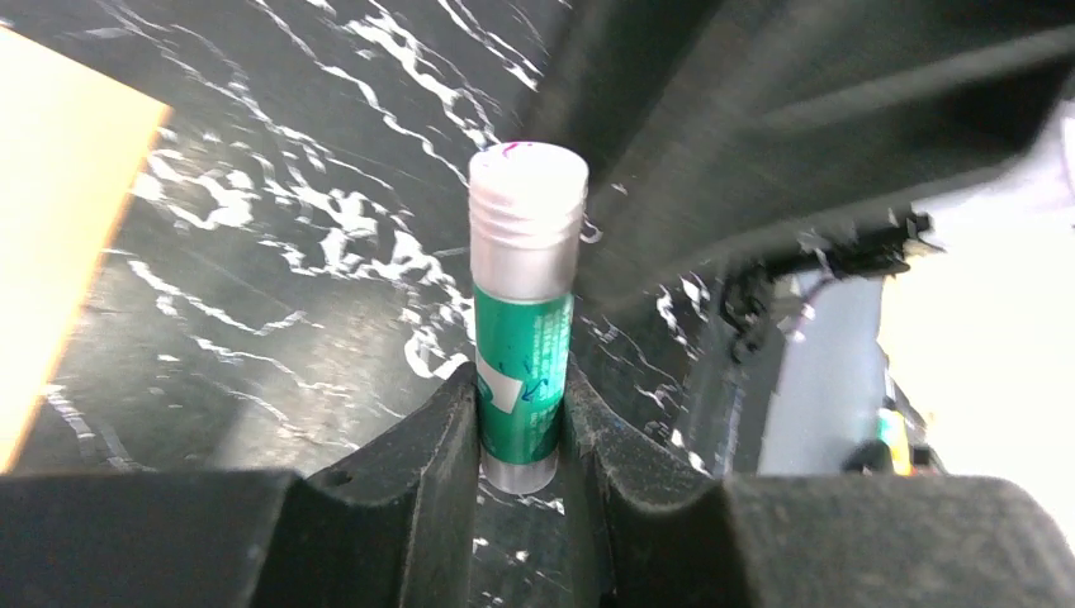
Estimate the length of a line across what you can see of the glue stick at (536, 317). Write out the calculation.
Actual size ≈ 1.8 cm
Opposite edges: (476, 317), (571, 317)
Apparent size = 571 - 476 = 95 px
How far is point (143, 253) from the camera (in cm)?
20.5
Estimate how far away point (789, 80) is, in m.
0.076
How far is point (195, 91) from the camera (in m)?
0.225
